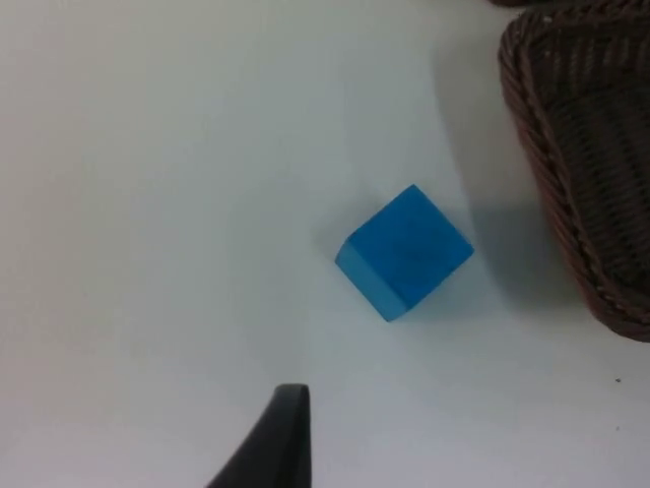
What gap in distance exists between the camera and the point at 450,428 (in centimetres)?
34.3

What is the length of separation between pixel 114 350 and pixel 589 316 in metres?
0.271

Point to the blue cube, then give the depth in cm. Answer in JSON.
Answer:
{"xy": [405, 250], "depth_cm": 31.6}

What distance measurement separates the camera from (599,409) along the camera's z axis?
0.357 m

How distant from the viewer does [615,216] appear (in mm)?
374

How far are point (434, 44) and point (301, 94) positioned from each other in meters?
0.096

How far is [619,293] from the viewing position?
30.8 centimetres

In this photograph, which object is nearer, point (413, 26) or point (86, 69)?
point (86, 69)

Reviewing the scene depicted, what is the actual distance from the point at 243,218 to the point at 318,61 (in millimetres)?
115

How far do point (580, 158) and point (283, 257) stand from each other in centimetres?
19.0

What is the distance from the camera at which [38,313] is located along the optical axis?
332 millimetres

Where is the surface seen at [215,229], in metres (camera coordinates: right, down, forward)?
(-0.065, -0.015, 0.357)

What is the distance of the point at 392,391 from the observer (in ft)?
1.130

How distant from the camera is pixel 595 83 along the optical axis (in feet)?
1.297

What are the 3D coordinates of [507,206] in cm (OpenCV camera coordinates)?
(11.0, -3.0, 38.3)

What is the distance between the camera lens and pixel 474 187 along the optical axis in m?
0.384

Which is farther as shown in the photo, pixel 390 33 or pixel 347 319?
pixel 390 33
